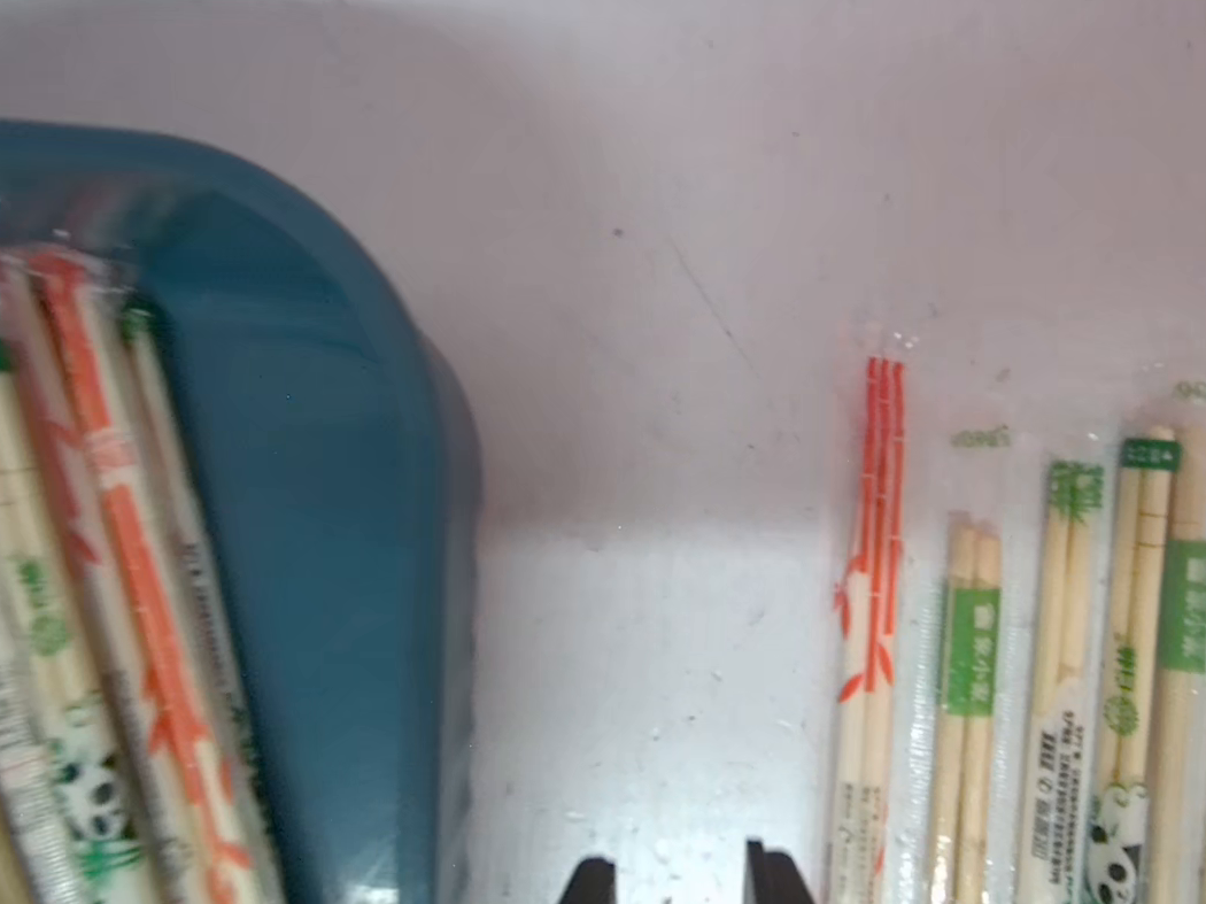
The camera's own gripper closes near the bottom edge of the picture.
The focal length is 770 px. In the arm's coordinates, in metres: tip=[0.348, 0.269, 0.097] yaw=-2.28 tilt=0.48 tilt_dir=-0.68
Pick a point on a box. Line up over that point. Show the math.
Box: at (292, 460)
Spot straight below the gripper: (704, 705)
Offset right in the image ≈ -0.090 m
Offset up in the image ≈ 0.052 m
Image right, in the arm's axes = (cos(yaw), sin(yaw)) = (cos(-2.28), sin(-2.28)) = (-0.651, -0.759)
Image up, in the arm's axes = (-sin(yaw), cos(yaw)) = (0.759, -0.651)
Move = offset right × image right + offset up × image up = -0.090 × (-0.651, -0.759) + 0.052 × (0.759, -0.651) = (0.098, 0.034) m
Target = tip + move = (0.348, 0.269) + (0.098, 0.034) = (0.446, 0.303) m
Length of the move = √(0.098² + 0.034²) = 0.104 m
Lined up before the move (within 0.02 m)? 0.104 ≥ 0.02, so no
